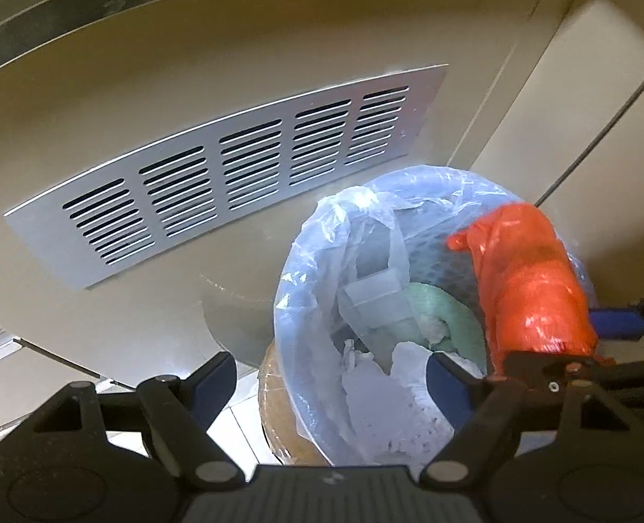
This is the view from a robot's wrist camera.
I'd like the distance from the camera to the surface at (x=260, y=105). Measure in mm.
about 154 millimeters
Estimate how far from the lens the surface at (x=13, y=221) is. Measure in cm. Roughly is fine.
about 13 centimeters
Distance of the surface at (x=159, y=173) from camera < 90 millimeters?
no
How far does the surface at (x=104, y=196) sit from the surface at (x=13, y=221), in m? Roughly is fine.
about 0.04 meters
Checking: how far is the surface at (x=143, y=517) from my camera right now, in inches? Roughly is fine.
about 2 inches
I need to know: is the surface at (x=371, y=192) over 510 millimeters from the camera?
no
